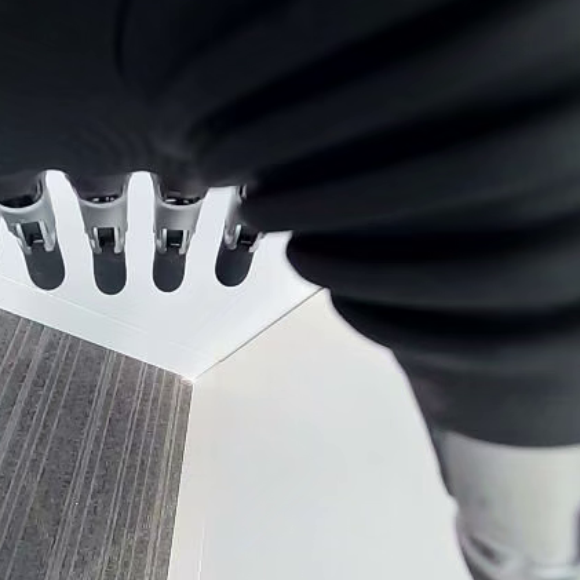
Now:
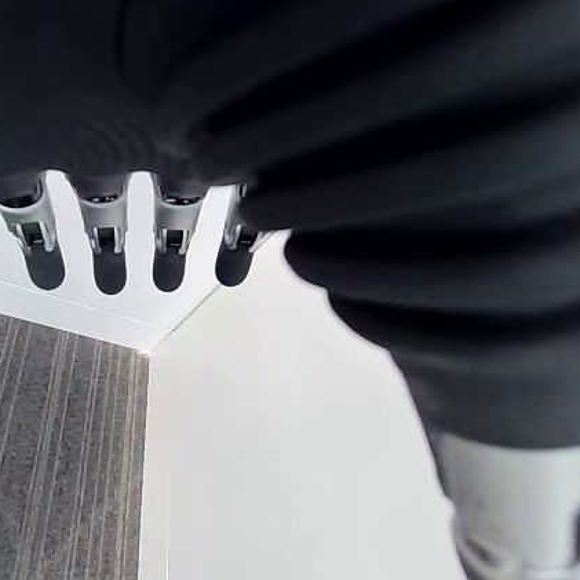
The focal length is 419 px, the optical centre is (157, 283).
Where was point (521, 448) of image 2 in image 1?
on the gripper
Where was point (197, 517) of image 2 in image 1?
[231, 557]
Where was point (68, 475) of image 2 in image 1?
[103, 495]
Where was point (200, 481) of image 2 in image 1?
[237, 520]
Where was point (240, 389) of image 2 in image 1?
[286, 429]
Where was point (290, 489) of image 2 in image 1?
[335, 544]
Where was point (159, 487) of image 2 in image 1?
[192, 519]
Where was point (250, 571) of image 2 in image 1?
out of view
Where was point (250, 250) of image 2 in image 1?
on the gripper
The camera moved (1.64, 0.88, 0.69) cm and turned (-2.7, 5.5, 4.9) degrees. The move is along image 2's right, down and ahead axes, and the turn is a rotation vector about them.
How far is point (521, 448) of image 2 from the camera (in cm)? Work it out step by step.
Same point in image 1: it moves with the camera, so can't triangulate
Depth ~ 6.8 cm
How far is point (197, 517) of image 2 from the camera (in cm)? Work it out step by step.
Same point in image 1: (231, 557)
Lens distortion: small
Corrected for the turn = (231, 557) rotated by (2.7, -5.5, -4.9) degrees = (210, 521)
Parallax in x = 210 - 197 = 13 px
Pixels from centre = 210 - 157 = 53 px
Depth = (focal length * move right - pixels from centre * move ahead) / parallax = (419 * 1.64 - 53 * 0.69) / 13 = (687.16 - 36.57) / 13 = 650.59 / 13 = 50.0 cm
